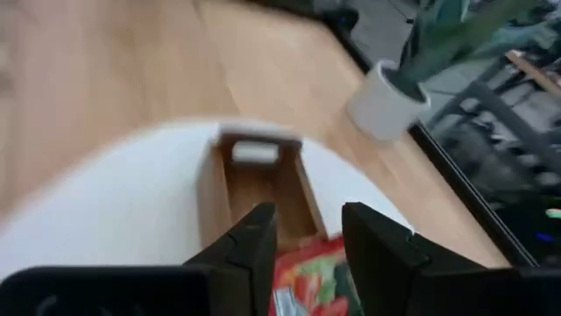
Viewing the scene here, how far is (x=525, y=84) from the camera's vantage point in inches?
90.25

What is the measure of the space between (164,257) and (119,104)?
0.147m

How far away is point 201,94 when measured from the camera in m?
0.309

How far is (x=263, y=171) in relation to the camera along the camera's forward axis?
0.836 feet

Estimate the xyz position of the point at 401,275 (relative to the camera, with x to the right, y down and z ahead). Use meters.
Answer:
(0.027, 0.026, 0.063)

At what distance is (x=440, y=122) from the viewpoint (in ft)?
8.800

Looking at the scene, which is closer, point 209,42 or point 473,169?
point 209,42

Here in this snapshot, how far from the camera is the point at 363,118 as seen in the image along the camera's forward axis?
0.407m

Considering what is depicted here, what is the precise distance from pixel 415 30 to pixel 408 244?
0.363 metres

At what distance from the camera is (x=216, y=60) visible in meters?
0.358

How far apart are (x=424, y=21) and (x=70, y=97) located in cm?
38.1

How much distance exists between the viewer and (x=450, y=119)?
260.2cm

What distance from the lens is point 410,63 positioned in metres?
0.356

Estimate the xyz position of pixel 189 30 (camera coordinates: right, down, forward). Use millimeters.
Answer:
(-118, -169, 371)

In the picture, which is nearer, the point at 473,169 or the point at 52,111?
the point at 52,111

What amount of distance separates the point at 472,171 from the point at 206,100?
2.648m

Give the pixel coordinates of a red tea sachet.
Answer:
(312, 276)

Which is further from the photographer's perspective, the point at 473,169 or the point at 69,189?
the point at 473,169
